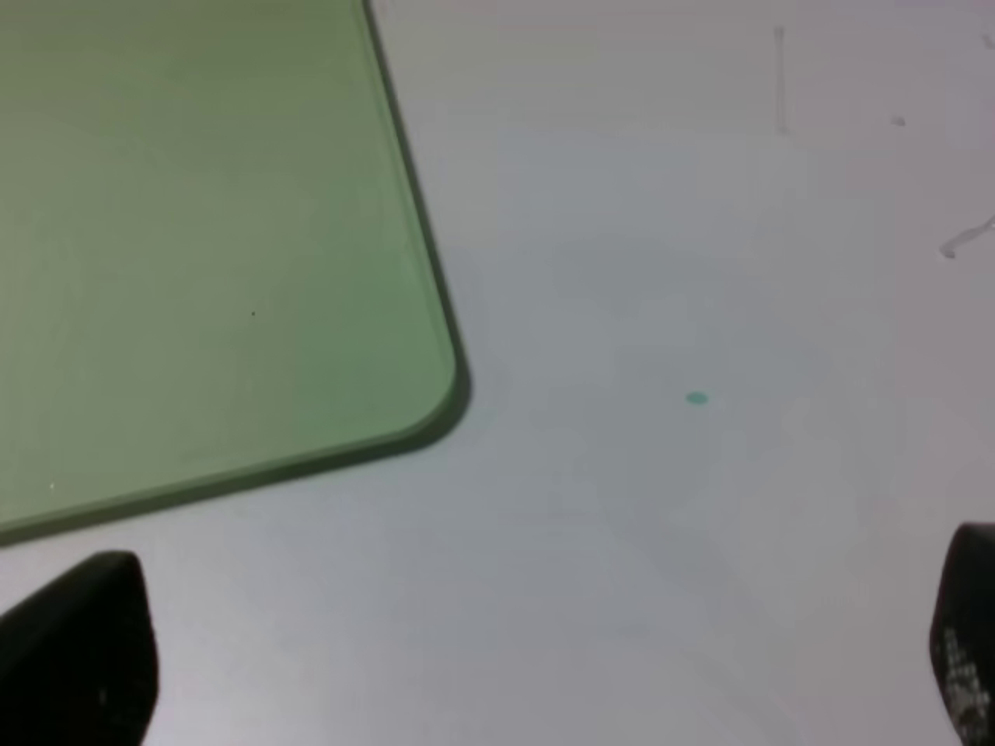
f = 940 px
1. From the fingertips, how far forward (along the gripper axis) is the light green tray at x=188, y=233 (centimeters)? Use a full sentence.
Looking down the gripper's axis, the fingertips are behind the light green tray at x=188, y=233 by 35.8 cm.
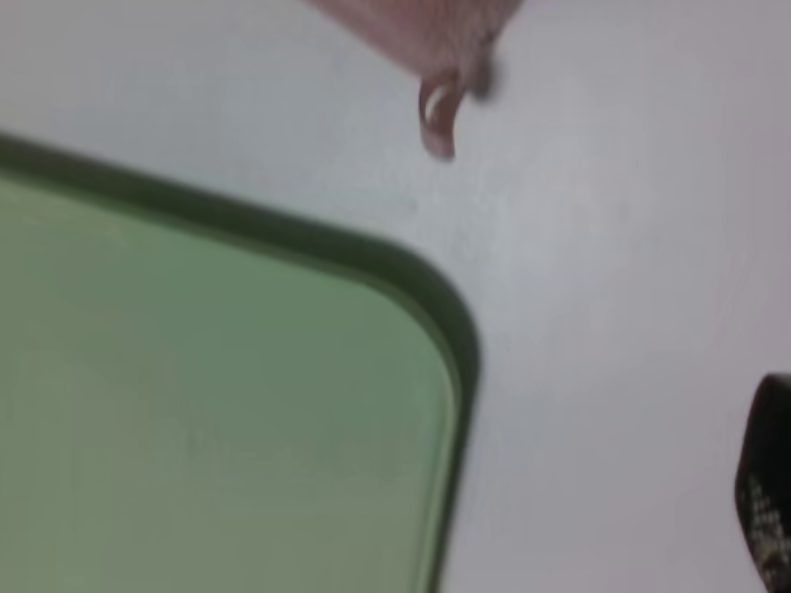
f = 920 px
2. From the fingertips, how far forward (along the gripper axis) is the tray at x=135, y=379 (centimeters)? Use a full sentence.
Looking down the gripper's axis, the fingertips are behind the tray at x=135, y=379 by 16.8 cm.
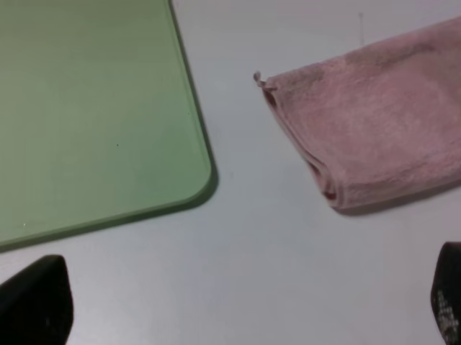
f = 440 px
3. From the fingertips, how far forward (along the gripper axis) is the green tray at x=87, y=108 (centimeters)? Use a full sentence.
Looking down the gripper's axis, the fingertips are behind the green tray at x=87, y=108 by 35.9 cm.
